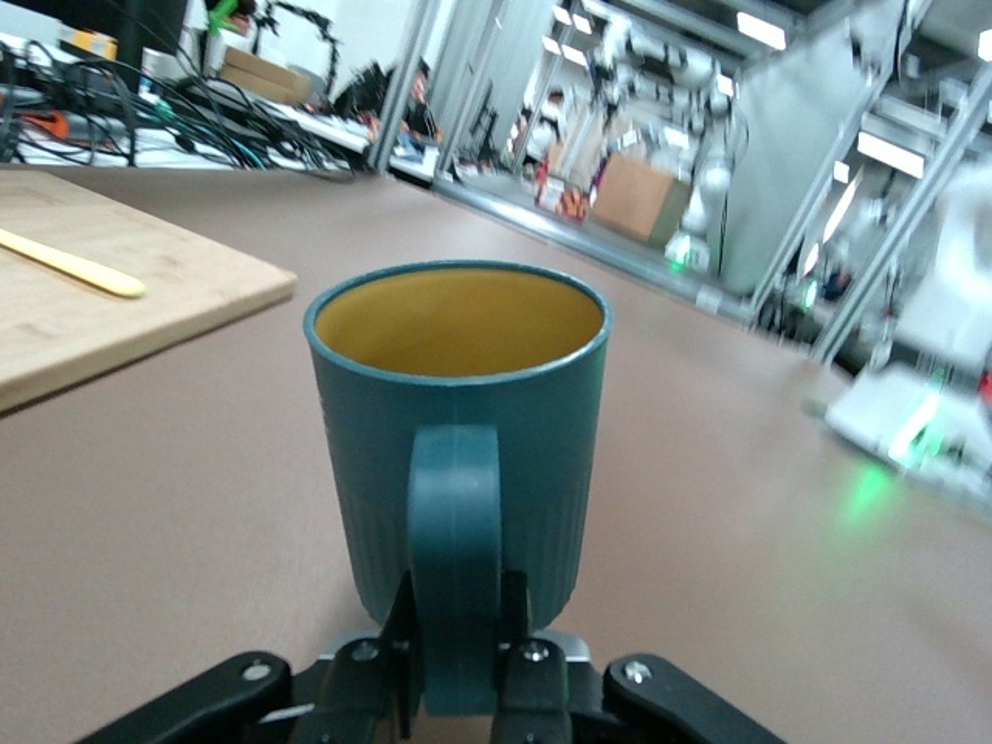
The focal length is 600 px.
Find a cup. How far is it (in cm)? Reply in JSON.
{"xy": [450, 363], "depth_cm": 17.8}
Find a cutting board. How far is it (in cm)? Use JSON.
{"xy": [67, 332], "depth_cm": 29.9}
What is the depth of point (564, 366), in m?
0.12
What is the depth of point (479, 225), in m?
1.32
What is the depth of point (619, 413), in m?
0.56
